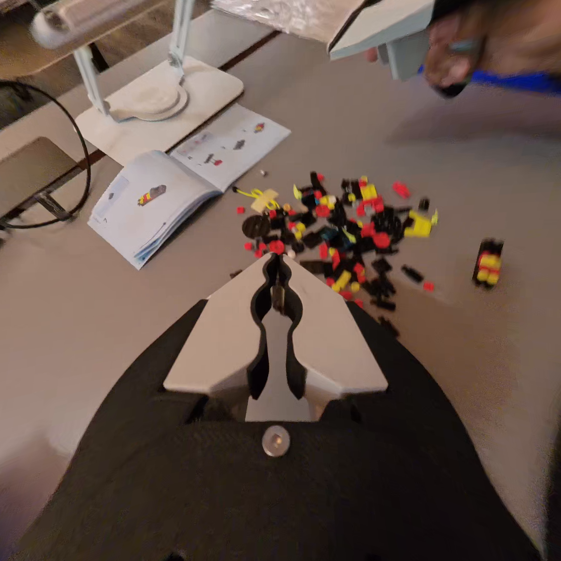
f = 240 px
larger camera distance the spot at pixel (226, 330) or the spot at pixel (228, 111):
the spot at pixel (228, 111)
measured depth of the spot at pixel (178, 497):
4.3 centimeters
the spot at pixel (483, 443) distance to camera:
17.8 centimeters
